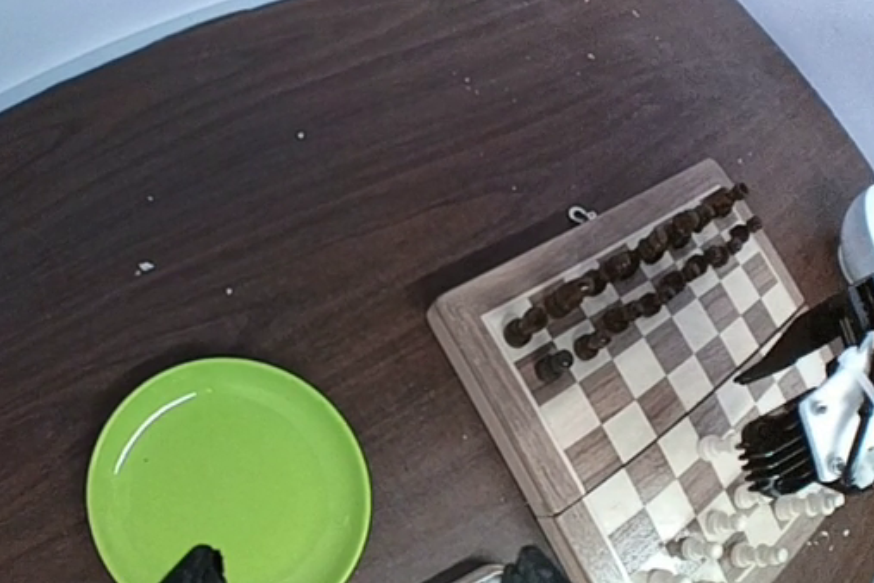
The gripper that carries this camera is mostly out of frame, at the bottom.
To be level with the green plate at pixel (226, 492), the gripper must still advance 15.5 centimetres.
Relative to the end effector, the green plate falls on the left.
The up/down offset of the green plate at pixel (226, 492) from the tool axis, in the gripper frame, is 14.1 centimetres down.
